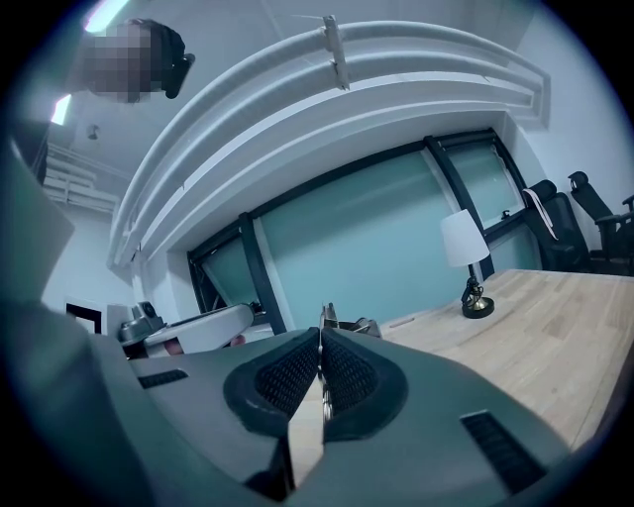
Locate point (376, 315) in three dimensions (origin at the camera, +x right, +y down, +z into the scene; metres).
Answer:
(0.426, 0.450, 1.021)

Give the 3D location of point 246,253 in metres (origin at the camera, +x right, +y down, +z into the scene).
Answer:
(-0.610, -0.005, 1.175)

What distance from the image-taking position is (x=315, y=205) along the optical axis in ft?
3.746

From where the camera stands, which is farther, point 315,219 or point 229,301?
point 229,301

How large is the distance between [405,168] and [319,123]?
0.725 meters

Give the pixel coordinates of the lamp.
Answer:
(463, 248)

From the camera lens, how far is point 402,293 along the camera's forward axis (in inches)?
38.61

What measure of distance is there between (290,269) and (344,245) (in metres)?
0.465

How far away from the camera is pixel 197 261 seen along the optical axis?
1371 mm

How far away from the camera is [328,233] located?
3.659 ft

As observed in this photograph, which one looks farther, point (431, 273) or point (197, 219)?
point (197, 219)

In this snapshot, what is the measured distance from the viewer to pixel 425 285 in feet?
3.087

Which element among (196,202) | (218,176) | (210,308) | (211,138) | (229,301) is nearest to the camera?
(211,138)

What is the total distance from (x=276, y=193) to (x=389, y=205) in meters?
0.868

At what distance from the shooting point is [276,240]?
1.215 metres

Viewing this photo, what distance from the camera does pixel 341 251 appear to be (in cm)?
109.1

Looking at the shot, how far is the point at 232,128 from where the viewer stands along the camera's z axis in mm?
615

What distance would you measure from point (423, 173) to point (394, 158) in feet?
0.838
